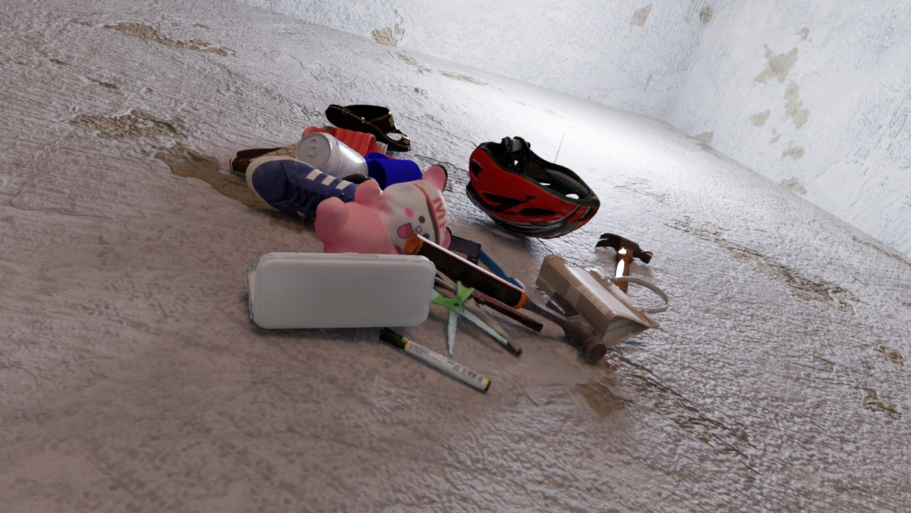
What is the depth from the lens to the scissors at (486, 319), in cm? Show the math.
Opposite edges: (436, 273), (542, 326)
Actual span across the line of sight ≈ 16.6 cm
Span in pixels = √((542 − 436)² + (326 − 273)²) = 119 px
Focal length ≈ 650 px
Distance from the camera = focal length × actual span ÷ span in pixels = 650 × 16.6 ÷ 119 = 90.7 cm
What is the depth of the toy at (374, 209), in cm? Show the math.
Opposite edges: (314, 226), (446, 207)
Actual span across the line of sight ≈ 18.9 cm
Span in pixels = √((446 − 314)² + (226 − 207)²) = 133 px
Distance from the camera = focal length × actual span ÷ span in pixels = 650 × 18.9 ÷ 133 = 92.4 cm
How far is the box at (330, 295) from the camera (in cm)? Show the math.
Opposite edges: (246, 286), (433, 286)
Actual span across the line of sight ≈ 22.6 cm
Span in pixels = 433 − 246 = 187 px
Distance from the camera = focal length × actual span ÷ span in pixels = 650 × 22.6 ÷ 187 = 78.6 cm
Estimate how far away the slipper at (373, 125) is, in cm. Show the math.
Opposite edges: (327, 107), (411, 144)
Actual span across the line of sight ≈ 19.5 cm
Span in pixels = √((411 − 327)² + (144 − 107)²) = 92 px
Distance from the camera = focal length × actual span ÷ span in pixels = 650 × 19.5 ÷ 92 = 137.8 cm
